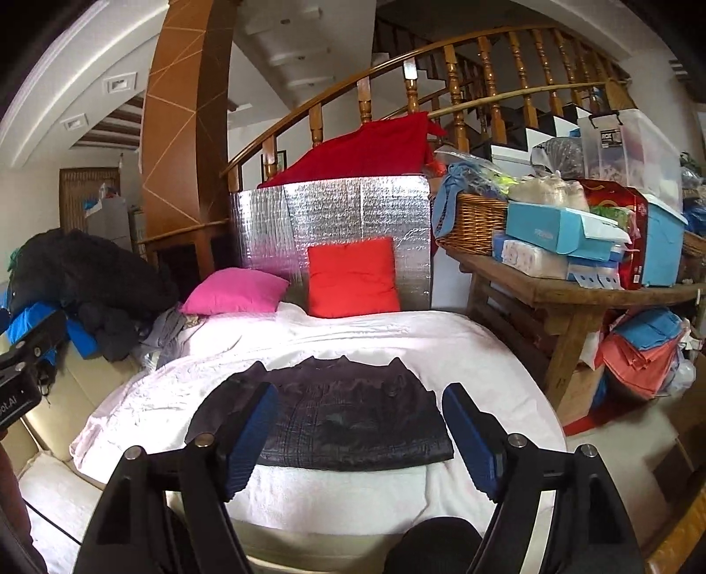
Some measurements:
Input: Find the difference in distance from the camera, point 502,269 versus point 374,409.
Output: 7.4 inches
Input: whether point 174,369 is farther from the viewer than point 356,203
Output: nope
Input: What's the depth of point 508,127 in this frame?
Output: 45.7 inches
